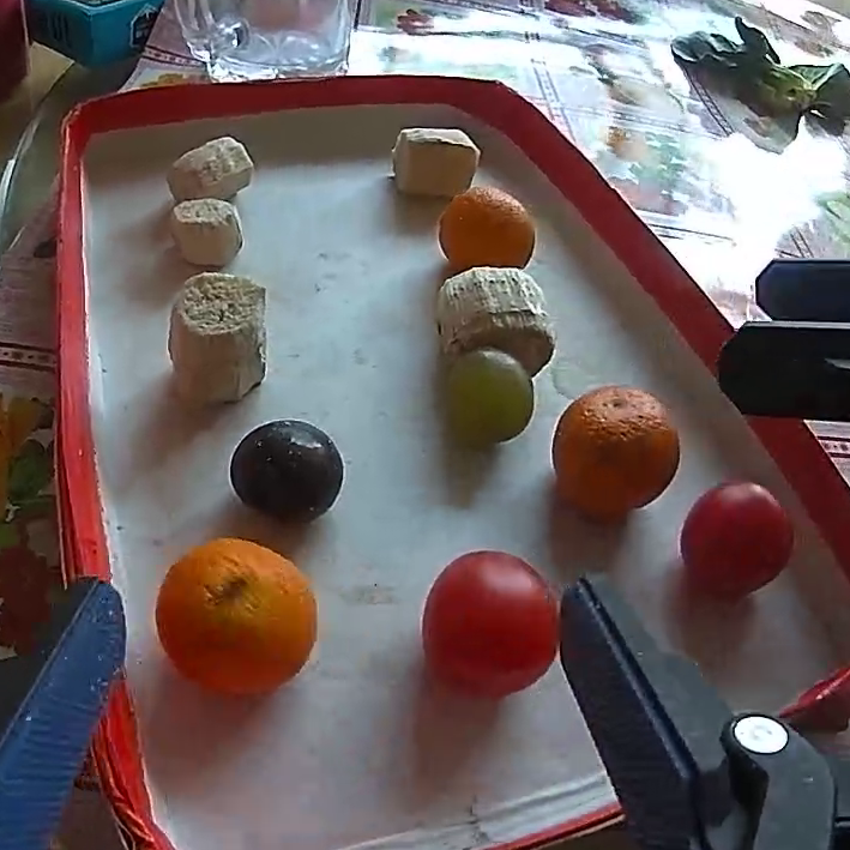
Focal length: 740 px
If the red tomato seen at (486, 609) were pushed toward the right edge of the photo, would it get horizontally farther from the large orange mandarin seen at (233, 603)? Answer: Yes
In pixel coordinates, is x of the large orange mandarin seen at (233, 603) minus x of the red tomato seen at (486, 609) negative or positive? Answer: Negative
